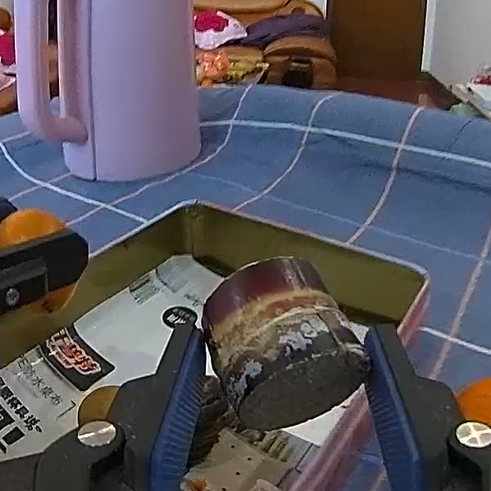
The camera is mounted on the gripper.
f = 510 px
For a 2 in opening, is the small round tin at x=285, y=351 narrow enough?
Yes
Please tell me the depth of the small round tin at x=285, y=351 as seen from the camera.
About 10.0 cm
